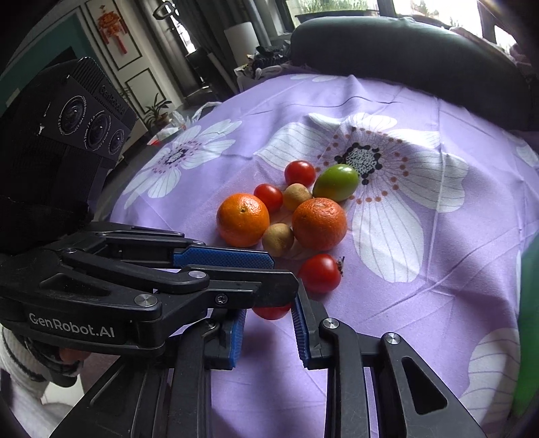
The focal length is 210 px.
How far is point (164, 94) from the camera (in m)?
1.748
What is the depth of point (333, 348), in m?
0.066
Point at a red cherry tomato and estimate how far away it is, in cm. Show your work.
Pixel: (268, 193)
Opposite edges: (260, 184), (280, 208)
Apparent span = √((280 - 260)² + (208 - 184)²) = 31 px
True span ≈ 3.0 cm
Depth = focal length · true span / apparent span = 210 · 3.0 / 31 = 20.3 cm
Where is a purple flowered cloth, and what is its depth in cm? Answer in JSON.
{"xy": [442, 212], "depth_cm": 13.3}
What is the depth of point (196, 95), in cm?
184.1
